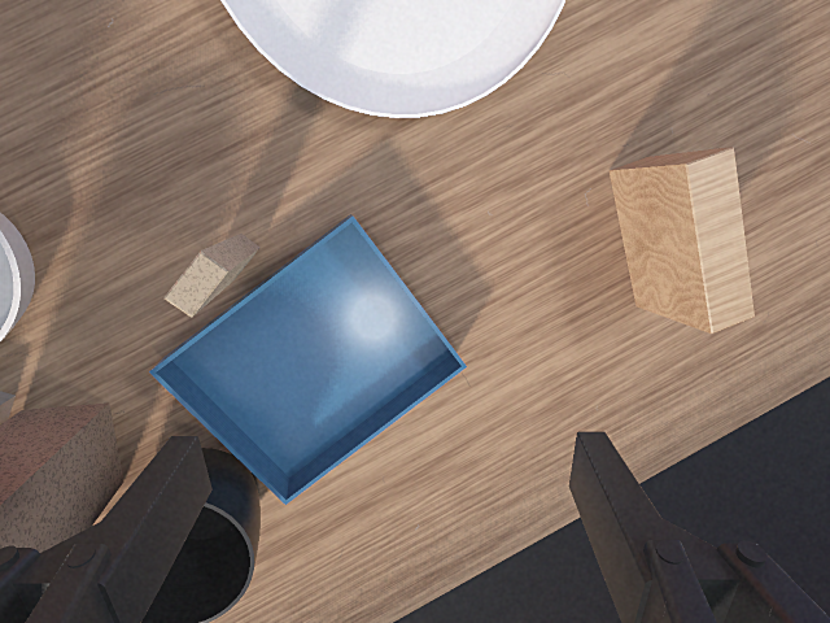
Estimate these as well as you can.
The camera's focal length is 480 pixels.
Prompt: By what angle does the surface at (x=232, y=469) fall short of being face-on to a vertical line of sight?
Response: 80°

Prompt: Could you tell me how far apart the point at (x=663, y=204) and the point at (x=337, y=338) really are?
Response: 0.214 meters

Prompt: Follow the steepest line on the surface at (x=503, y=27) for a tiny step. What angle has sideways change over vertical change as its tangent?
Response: 78°

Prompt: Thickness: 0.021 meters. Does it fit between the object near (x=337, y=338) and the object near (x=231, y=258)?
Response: no

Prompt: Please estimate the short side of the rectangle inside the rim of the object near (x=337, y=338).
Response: 0.113 meters

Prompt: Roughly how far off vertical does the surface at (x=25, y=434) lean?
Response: 0°

